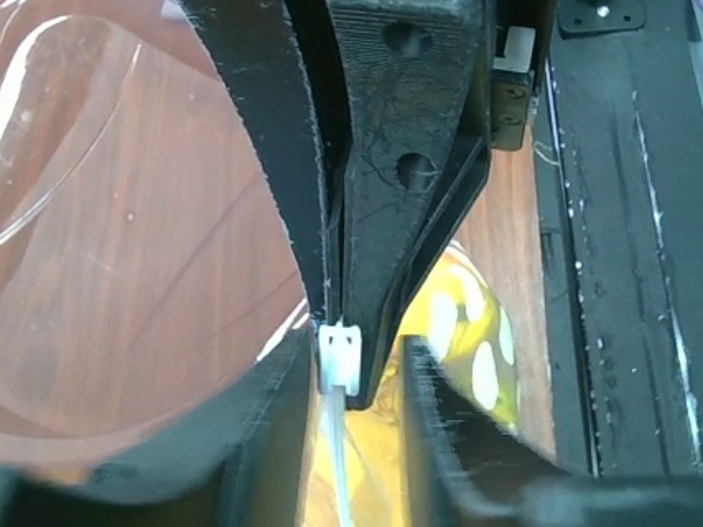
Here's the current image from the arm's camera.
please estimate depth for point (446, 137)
About 11.7 centimeters.
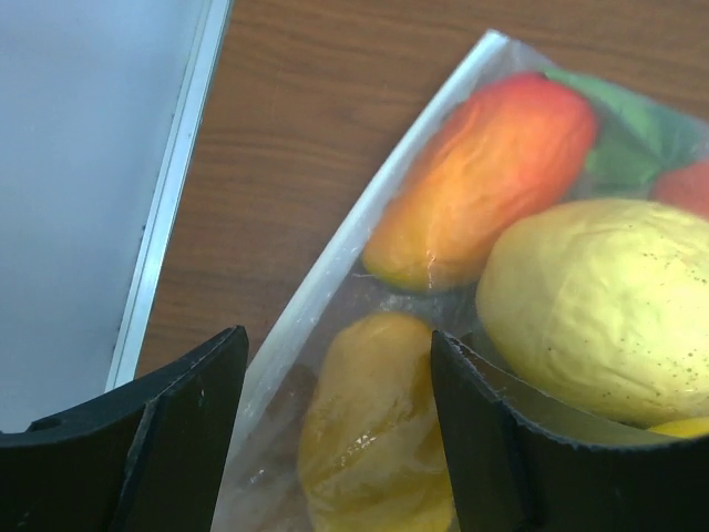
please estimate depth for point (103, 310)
About 20.8 centimeters.
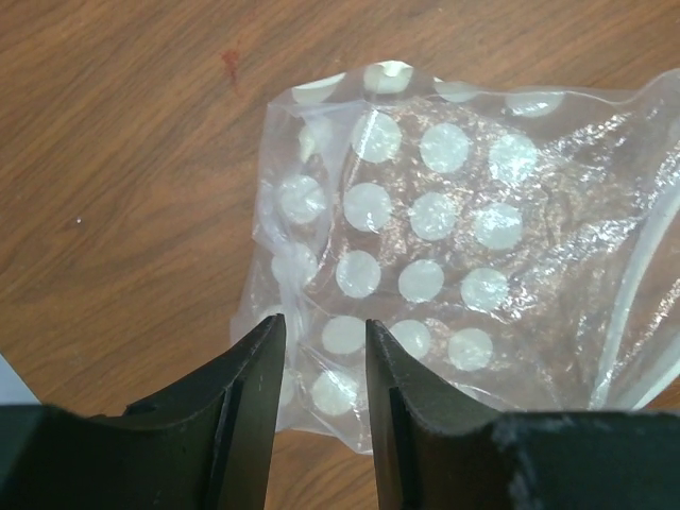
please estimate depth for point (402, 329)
About 27.2 centimeters.
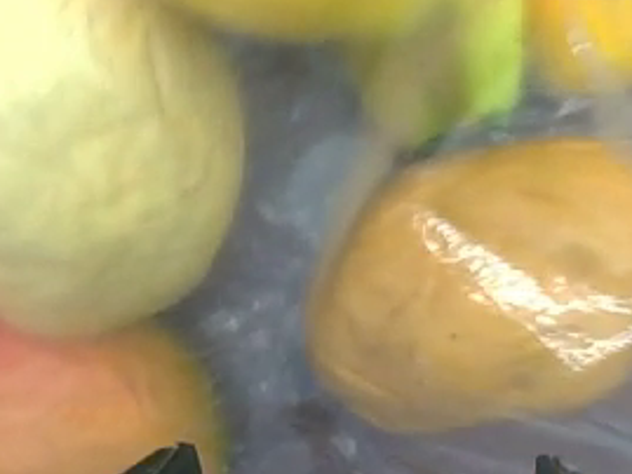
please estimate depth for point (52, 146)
About 15.3 centimeters.
